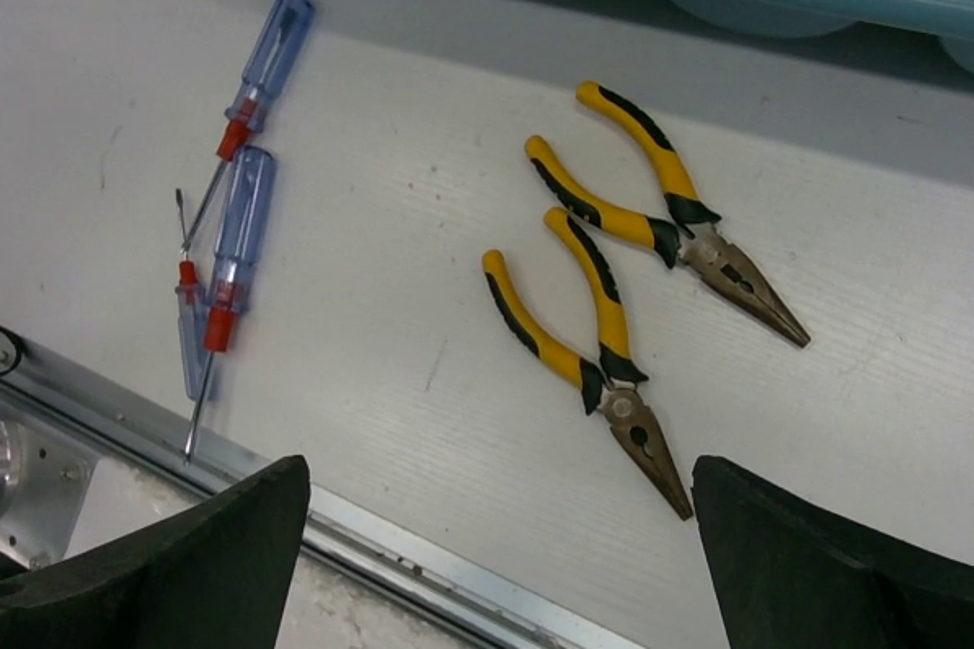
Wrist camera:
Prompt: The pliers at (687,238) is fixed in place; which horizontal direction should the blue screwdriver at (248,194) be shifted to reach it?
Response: Right

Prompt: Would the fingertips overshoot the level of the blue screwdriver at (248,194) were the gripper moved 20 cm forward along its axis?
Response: No

